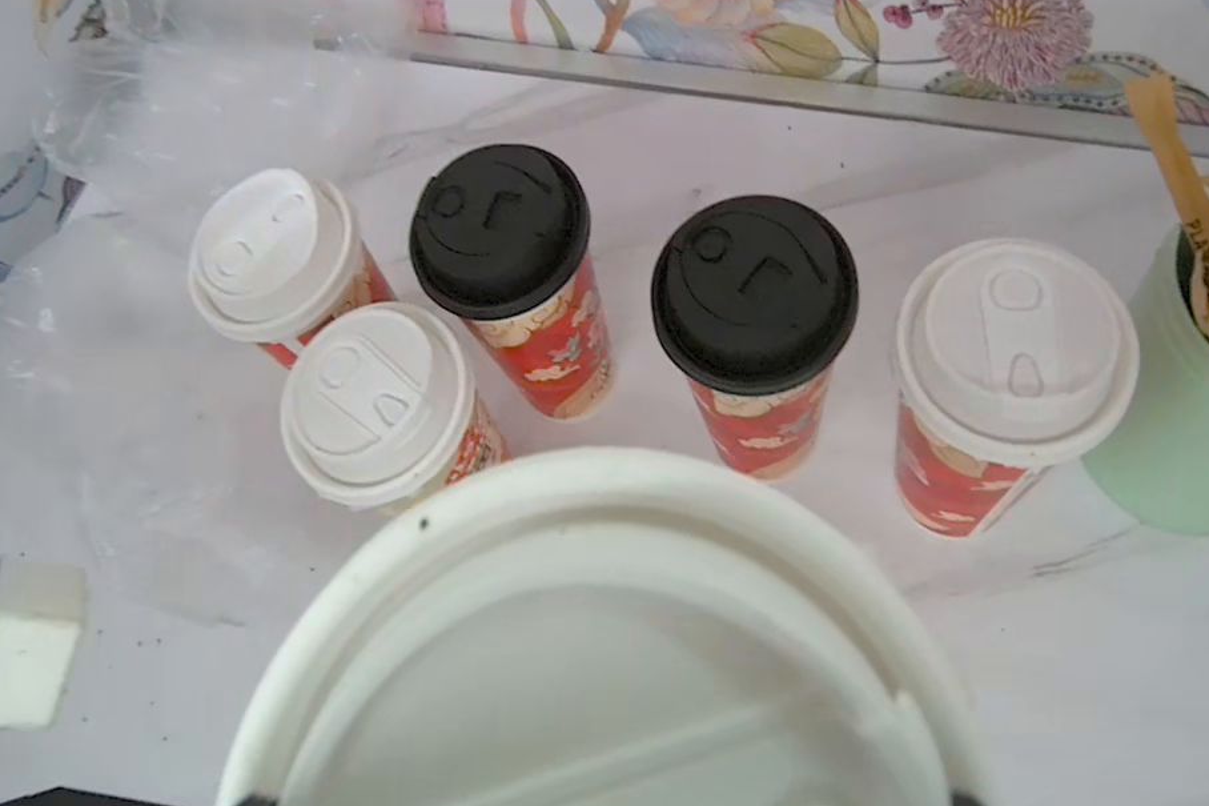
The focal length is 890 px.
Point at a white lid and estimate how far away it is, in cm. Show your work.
Location: (1015, 328)
Edge pixels: (981, 457), (1051, 246)
Span in the image = sqrt((1051 - 981)**2 + (457 - 246)**2) = 222 px
Real span ~ 8.5 cm
Distance from the camera = focal length * real span / span in the image = 890 * 8.5 / 222 = 34.1 cm
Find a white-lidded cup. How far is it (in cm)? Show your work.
Location: (277, 267)
Edge pixels: (204, 316), (354, 212)
Span in the image = sqrt((354 - 204)**2 + (316 - 212)**2) = 183 px
Real span ~ 8.7 cm
Distance from the camera = focal length * real span / span in the image = 890 * 8.7 / 183 = 42.3 cm
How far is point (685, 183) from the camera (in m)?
0.623
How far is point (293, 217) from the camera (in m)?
0.441
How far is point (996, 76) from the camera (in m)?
0.615
